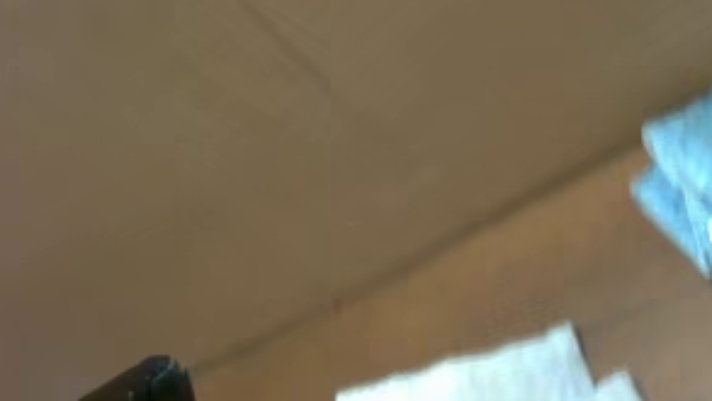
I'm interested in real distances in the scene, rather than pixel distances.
direct distance the spot at (693, 348)–the spot at (674, 108) - 23.8 cm
farther of the spot at (693, 348) and the spot at (365, 307) - the spot at (365, 307)
measured depth of the spot at (424, 380) - 75.8 cm
the spot at (25, 246) camera depth - 78.2 cm
est. distance the spot at (424, 380) to the spot at (64, 336) - 39.4 cm
line length the spot at (645, 178) to the spot at (365, 307) - 33.7 cm
